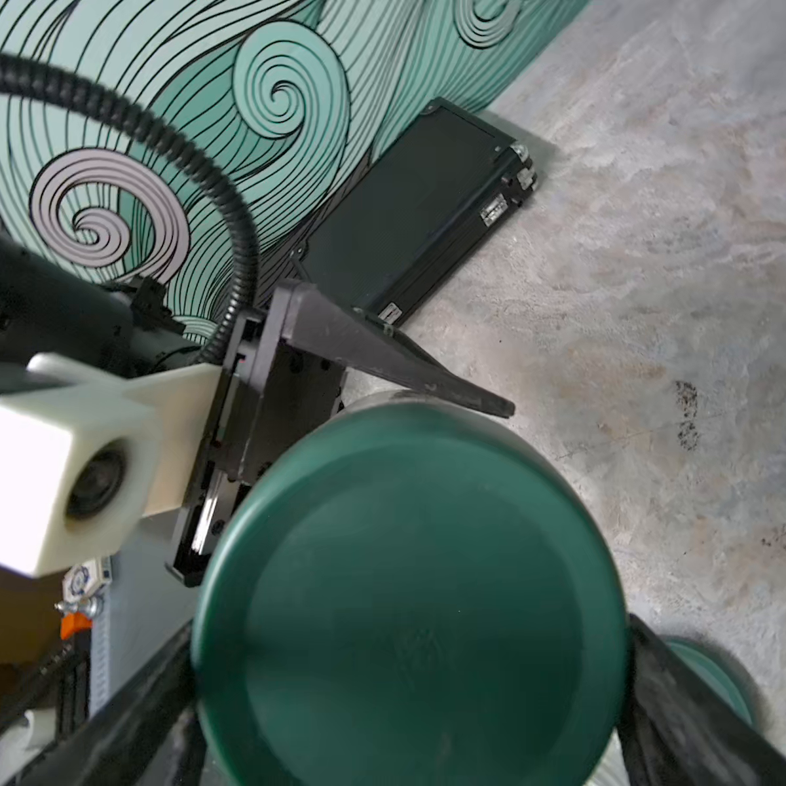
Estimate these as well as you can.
* **camera depth of the dark green round lid near (413,640):** 0.082m
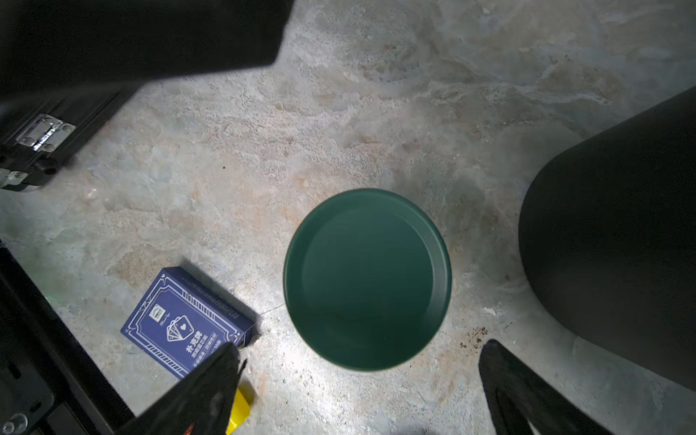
* **camera depth of the dark green round lid:** 0.131m
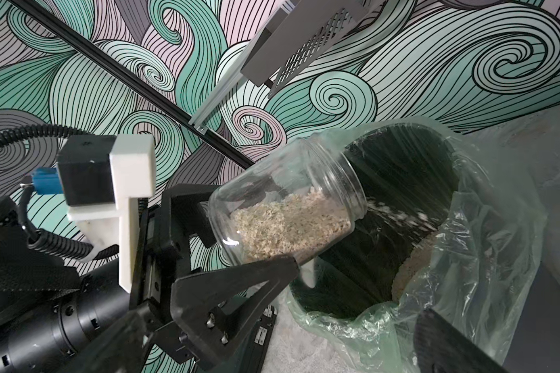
* **camera depth of the jar:** 0.197m
